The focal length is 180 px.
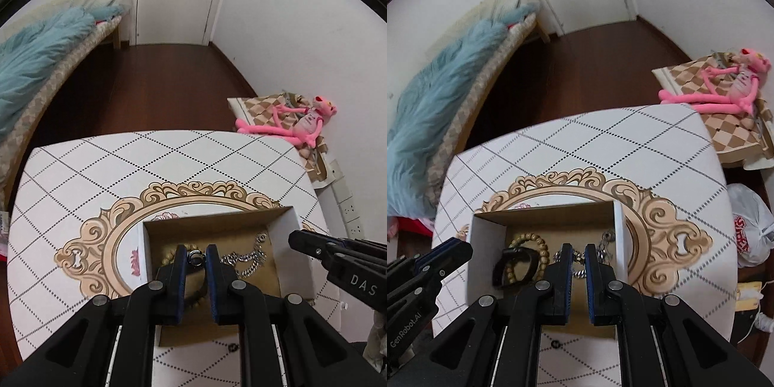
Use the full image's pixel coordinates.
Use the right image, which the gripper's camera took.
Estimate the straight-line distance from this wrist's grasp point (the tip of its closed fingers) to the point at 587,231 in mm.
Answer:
92

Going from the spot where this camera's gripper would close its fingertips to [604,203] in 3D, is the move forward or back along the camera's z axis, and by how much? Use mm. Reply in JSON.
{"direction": "forward", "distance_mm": 29}

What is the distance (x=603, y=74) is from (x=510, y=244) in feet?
3.827

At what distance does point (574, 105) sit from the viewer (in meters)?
0.959

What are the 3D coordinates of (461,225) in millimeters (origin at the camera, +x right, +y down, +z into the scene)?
(-232, 60, 301)

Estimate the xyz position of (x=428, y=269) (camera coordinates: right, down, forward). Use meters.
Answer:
(-0.107, 0.052, 0.087)

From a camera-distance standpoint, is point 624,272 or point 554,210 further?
point 554,210

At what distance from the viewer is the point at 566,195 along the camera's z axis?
24.9 centimetres

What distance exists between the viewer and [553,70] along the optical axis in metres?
1.199

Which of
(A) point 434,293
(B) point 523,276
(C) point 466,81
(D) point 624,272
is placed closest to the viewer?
(A) point 434,293

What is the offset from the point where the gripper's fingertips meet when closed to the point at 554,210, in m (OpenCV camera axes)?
(-0.025, -0.027, 0.049)

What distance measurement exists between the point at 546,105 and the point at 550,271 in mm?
1130

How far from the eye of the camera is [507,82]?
1.376m

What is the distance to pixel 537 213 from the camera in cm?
19.0

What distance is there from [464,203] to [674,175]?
372 millimetres

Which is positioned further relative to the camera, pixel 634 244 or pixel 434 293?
pixel 634 244

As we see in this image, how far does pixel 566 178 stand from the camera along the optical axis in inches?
10.16

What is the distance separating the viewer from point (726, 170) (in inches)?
20.77

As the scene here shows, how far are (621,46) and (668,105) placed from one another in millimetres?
1362

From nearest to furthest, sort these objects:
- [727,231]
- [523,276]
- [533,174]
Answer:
[727,231]
[523,276]
[533,174]

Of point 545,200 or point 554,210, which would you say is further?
point 545,200

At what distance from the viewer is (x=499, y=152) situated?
0.331m

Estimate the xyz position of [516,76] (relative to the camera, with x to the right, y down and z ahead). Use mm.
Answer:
(-579, -1082, 1368)

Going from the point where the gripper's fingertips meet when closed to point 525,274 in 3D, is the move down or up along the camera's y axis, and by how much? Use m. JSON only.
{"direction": "down", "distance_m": 0.065}

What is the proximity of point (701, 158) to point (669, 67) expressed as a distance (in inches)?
24.76

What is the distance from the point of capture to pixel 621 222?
143 mm

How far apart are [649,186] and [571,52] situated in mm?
1627
